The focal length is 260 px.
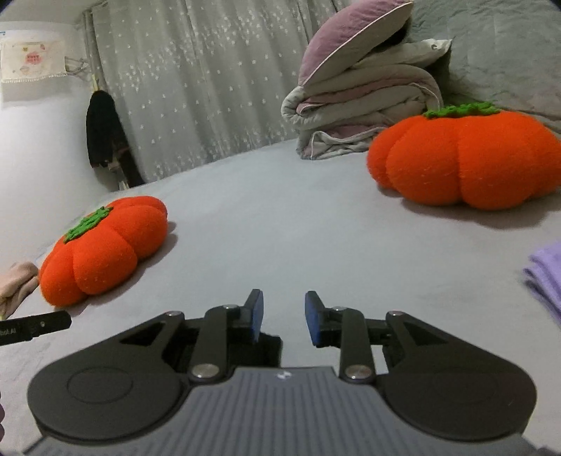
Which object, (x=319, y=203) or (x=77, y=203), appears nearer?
(x=319, y=203)

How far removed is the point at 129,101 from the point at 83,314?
2414 millimetres

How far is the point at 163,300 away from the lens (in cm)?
34.0

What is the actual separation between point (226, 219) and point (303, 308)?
33.2cm

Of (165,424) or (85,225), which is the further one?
(85,225)

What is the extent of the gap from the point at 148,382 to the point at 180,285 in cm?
34.1

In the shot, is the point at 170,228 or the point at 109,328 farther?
the point at 170,228

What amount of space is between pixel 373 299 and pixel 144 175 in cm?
261.1

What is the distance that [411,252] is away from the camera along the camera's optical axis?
28.5cm

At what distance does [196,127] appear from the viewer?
209.3 centimetres

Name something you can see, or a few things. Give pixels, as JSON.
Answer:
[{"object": "folded lilac fabric", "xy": [547, 277]}]

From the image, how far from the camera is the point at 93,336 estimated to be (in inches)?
11.53

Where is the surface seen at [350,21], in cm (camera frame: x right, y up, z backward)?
(17.6, 54.7, -49.5)

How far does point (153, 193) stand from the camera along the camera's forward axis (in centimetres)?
109.8

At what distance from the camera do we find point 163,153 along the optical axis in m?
2.20

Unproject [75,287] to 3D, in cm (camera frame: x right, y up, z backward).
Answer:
(-37.9, -9.9, -35.9)

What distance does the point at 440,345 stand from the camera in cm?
5.9

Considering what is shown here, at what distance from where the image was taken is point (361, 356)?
6.1 cm
